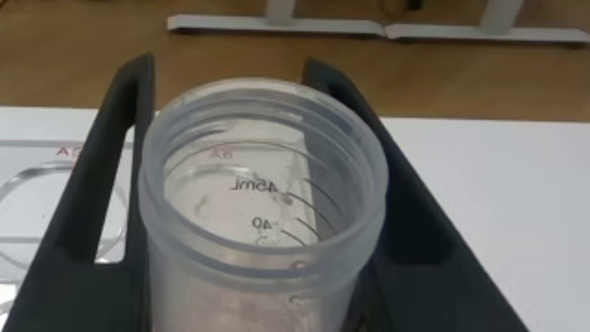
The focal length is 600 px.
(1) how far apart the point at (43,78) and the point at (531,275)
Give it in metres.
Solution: 1.32 m
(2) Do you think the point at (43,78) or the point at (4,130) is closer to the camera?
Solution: the point at (4,130)
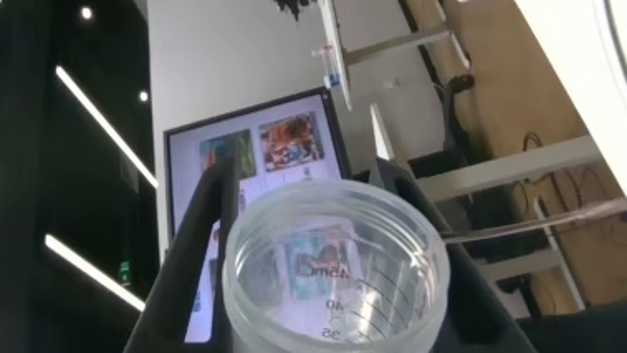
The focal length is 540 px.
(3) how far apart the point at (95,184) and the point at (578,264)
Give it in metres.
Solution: 3.91 m
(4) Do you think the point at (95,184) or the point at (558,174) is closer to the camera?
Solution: the point at (558,174)
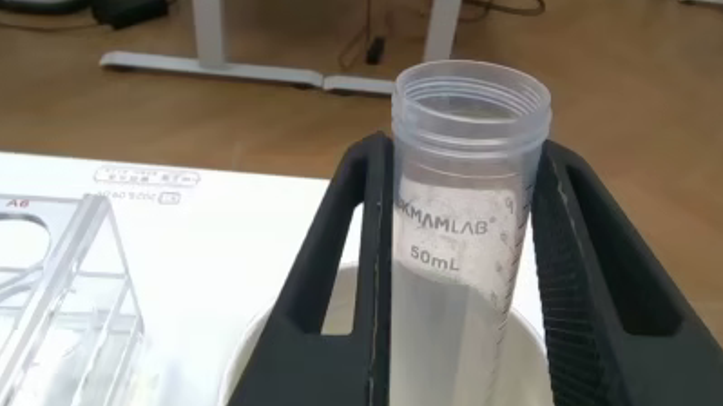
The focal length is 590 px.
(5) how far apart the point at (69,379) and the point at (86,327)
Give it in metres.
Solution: 0.02 m
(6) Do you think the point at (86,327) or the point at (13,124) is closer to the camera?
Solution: the point at (86,327)
